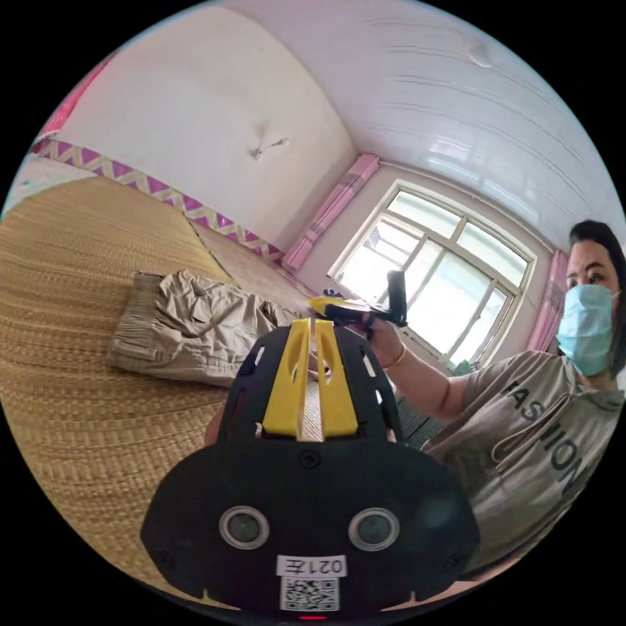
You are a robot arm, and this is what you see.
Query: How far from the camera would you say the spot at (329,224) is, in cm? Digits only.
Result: 272.3
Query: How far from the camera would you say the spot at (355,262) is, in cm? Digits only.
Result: 268.3
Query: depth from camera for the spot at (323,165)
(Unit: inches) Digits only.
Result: 88.9
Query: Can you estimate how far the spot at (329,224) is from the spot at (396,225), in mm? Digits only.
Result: 1055
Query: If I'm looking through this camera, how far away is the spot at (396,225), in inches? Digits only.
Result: 96.1
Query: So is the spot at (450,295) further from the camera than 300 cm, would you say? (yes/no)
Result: no
